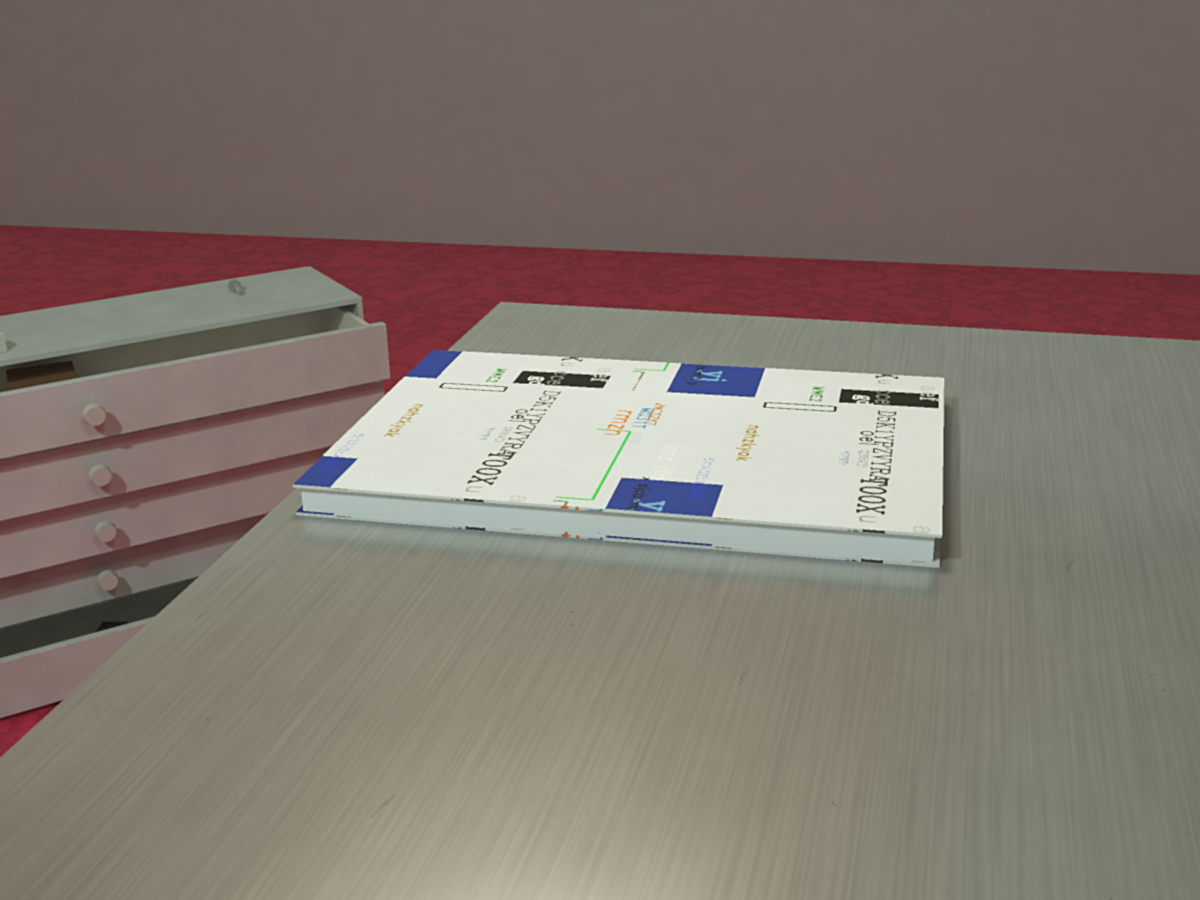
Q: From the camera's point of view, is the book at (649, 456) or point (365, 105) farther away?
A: Point (365, 105).
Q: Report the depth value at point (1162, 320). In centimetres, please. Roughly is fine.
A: Looks like 336 cm.
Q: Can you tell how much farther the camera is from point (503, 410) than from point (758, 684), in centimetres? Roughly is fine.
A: By about 15 cm.
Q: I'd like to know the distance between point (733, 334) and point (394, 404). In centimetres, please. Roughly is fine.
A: My estimate is 17 cm.
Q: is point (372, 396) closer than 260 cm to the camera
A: Yes.
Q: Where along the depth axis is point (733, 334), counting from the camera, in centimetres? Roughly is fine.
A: Around 63 cm.
